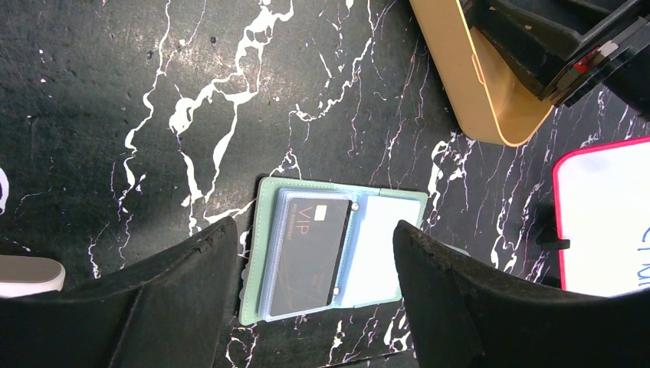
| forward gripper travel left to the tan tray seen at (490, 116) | 124 mm |
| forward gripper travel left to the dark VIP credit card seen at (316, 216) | 49 mm |
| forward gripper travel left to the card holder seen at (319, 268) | 27 mm |
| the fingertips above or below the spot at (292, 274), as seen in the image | above |
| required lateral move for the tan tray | right |
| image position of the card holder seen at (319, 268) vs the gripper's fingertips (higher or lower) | lower |
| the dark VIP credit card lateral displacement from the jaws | right 1 mm |
